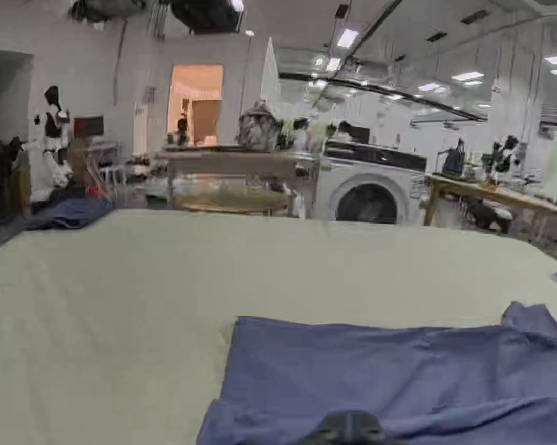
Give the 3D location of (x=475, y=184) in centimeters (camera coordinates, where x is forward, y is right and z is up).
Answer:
(156.5, 121.6, 29.9)

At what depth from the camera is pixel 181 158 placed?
1.510 m

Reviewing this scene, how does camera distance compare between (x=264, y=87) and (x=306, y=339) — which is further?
(x=264, y=87)

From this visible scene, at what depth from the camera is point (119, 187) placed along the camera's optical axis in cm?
417.4

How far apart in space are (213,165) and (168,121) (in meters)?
5.336

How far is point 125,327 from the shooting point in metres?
0.383

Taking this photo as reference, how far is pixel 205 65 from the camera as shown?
5.771 m

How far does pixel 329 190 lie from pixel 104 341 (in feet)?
4.353

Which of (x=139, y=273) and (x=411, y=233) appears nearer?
(x=139, y=273)

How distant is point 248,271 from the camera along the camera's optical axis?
585mm

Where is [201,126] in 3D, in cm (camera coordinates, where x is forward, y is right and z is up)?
(617.2, -171.6, 210.6)

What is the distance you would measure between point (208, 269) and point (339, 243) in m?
0.375

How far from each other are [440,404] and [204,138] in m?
6.572

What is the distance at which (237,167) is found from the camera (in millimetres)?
1582

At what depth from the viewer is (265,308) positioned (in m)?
0.459

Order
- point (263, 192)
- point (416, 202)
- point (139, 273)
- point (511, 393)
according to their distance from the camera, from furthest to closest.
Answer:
point (263, 192) > point (416, 202) > point (139, 273) > point (511, 393)

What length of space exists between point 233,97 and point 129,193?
9.943 ft

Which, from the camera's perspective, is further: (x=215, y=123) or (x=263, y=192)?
(x=215, y=123)

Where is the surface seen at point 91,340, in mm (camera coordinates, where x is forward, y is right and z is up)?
(347, -277, -147)

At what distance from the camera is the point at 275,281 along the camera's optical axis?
1.825 feet

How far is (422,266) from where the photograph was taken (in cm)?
66.9

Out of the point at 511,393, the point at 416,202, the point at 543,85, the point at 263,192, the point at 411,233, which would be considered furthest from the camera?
the point at 543,85

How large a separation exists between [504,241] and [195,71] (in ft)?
21.434
